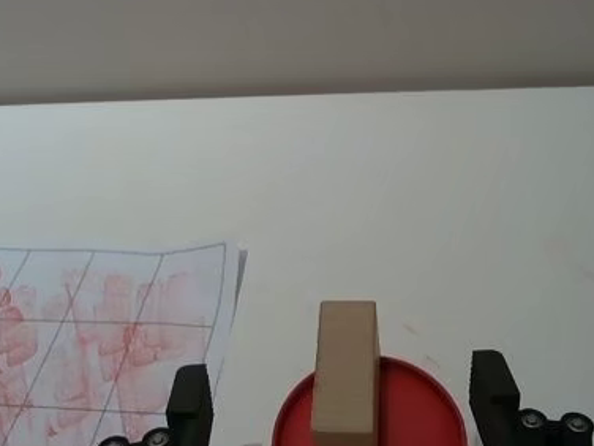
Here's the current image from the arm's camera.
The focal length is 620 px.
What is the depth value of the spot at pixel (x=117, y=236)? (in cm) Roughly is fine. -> 29 centimeters
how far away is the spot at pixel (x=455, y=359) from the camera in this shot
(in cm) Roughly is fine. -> 24 centimeters
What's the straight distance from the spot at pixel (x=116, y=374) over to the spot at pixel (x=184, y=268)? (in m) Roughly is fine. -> 0.05 meters
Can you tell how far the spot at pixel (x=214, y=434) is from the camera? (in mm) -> 227 millimeters
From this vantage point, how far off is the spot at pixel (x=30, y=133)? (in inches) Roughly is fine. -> 13 inches
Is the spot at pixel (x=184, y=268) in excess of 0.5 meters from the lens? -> nope
